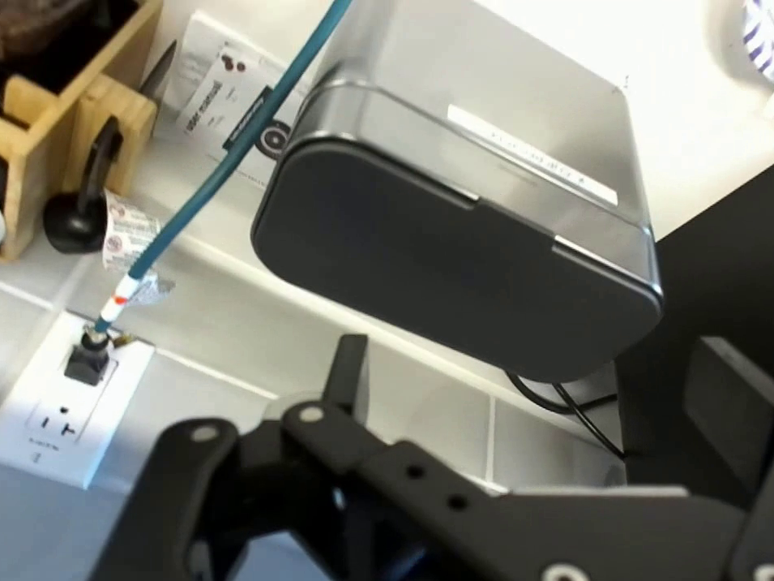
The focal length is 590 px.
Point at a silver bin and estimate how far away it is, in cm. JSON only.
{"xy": [474, 178], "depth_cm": 31.0}
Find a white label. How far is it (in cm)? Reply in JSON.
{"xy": [533, 154], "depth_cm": 35.3}
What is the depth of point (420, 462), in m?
0.093
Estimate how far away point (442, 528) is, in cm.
7.9
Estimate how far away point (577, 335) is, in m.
0.365
